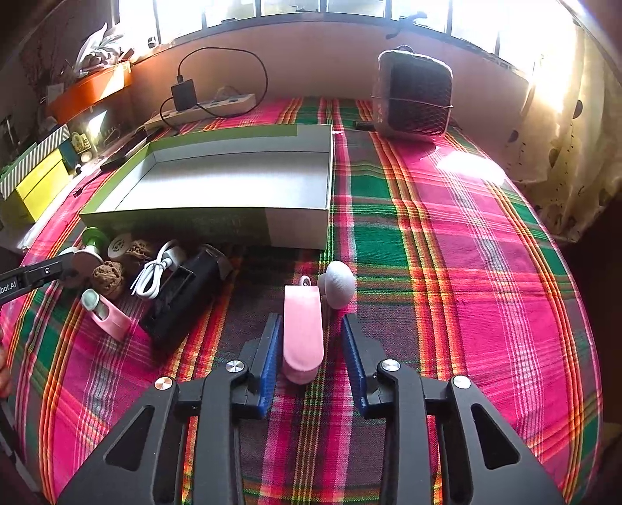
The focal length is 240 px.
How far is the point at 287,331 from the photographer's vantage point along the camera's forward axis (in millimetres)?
106

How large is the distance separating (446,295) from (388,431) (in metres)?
0.109

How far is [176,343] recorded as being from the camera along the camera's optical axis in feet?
0.377

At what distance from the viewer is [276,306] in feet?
0.445

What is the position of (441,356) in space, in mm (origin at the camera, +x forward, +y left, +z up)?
(112, -75, -54)

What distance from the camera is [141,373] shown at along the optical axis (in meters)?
0.105

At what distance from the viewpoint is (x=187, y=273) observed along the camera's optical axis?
12.3 centimetres

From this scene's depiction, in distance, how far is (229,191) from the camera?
8.11 inches

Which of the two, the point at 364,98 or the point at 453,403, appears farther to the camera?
the point at 364,98

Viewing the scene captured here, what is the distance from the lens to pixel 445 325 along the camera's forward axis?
0.124 metres

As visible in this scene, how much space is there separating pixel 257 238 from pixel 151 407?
0.400ft

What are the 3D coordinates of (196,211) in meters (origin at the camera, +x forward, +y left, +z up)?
(0.140, 0.073, 0.032)

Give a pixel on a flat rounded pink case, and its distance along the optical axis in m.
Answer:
[302,329], 0.107 m

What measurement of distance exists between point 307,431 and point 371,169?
0.754ft

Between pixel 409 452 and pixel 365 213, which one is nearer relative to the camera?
pixel 409 452

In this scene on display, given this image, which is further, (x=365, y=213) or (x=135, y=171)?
(x=135, y=171)

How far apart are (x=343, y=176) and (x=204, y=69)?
1.638 feet

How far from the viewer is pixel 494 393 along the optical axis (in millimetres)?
91
